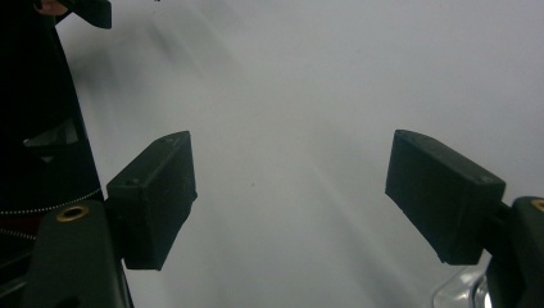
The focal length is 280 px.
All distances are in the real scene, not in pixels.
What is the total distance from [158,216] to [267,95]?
17.7 centimetres

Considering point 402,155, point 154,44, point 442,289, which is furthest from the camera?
point 154,44

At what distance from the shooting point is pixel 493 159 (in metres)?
0.160

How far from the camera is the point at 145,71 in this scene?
0.308 meters

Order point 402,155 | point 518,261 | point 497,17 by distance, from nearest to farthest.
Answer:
point 518,261 → point 402,155 → point 497,17

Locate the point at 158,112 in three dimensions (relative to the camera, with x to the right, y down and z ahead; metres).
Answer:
(-0.110, -0.040, 0.270)

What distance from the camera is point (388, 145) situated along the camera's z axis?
18.4 centimetres

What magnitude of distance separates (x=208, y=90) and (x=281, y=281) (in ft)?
0.586

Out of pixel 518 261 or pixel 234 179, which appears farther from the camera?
pixel 234 179

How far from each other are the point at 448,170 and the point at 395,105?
0.131m

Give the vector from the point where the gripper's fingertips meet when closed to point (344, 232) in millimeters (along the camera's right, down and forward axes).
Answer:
(35, 41, 54)

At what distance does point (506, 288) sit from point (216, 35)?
0.304m

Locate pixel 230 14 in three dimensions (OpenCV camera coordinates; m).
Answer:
(-0.046, -0.154, 0.308)

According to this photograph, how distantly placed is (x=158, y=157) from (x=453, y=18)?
0.799 ft

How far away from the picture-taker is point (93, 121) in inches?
11.71

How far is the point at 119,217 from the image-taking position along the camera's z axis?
0.230 feet

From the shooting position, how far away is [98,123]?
0.292m

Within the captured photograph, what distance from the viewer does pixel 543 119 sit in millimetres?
162

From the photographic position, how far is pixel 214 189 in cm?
21.0

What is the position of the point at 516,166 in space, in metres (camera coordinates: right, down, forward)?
(0.137, 0.007, 0.155)

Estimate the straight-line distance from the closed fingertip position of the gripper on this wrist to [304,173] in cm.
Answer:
8.2

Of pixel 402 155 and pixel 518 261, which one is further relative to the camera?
pixel 402 155

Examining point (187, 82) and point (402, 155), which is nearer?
point (402, 155)

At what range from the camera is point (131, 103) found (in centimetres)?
29.0

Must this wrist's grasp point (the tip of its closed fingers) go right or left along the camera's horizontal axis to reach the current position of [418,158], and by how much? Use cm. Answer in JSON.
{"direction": "right", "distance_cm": 3.8}

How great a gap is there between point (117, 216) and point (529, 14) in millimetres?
279

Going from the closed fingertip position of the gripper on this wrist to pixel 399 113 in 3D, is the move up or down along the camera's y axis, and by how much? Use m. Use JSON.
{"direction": "up", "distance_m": 0.034}
